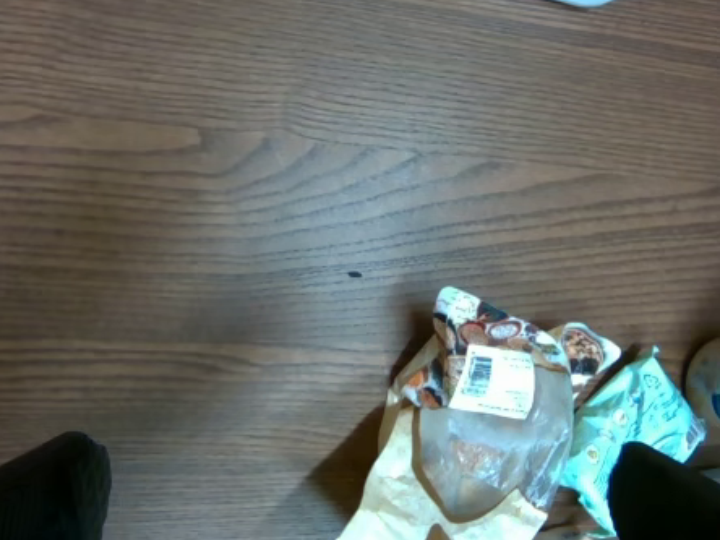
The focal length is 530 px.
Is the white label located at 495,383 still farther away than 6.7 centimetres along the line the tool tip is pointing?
Yes.

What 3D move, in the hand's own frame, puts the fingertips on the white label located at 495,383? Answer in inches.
Right 3.1 inches, then down 4.3 inches, then forward 6.5 inches.

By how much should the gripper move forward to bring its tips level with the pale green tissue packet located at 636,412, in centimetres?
About 20.5 centimetres.

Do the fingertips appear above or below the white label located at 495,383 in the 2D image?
Below.

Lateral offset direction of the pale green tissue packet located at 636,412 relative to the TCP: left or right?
Right.

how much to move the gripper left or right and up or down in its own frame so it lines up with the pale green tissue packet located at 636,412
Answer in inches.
Right 7.4 inches, then down 6.4 inches.

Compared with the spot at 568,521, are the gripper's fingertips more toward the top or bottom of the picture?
Top.

